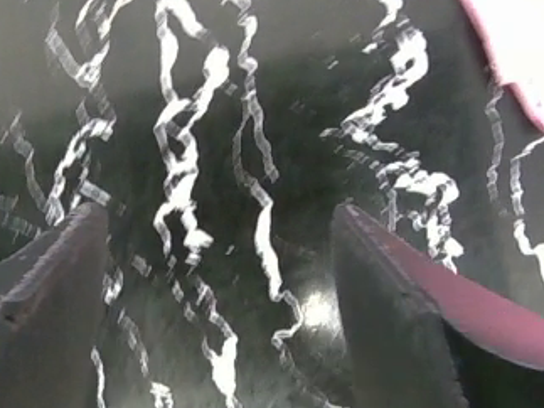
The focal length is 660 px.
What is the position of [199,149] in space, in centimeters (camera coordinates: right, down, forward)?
(-4.0, -3.0, 36.2)

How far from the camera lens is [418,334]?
3.64 inches

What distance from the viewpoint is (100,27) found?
14.28 inches

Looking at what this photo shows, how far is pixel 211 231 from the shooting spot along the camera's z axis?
36.2 cm

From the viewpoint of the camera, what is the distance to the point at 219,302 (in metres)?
0.361

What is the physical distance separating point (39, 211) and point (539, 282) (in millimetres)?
271

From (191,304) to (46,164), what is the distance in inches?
4.42

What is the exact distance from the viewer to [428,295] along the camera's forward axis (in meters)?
0.097

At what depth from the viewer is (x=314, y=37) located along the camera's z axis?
361 millimetres

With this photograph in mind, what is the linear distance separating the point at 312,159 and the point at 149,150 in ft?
0.296

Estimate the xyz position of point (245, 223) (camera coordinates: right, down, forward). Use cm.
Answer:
(-1.5, 1.0, 36.1)

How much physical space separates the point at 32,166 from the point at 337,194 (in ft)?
0.559

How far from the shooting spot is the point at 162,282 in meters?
0.362

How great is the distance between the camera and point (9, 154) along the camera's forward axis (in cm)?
36.3

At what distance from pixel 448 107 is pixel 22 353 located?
30.6 centimetres

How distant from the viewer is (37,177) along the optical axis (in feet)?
1.190

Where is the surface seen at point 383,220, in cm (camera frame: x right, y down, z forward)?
(5.9, 0.8, 36.0)
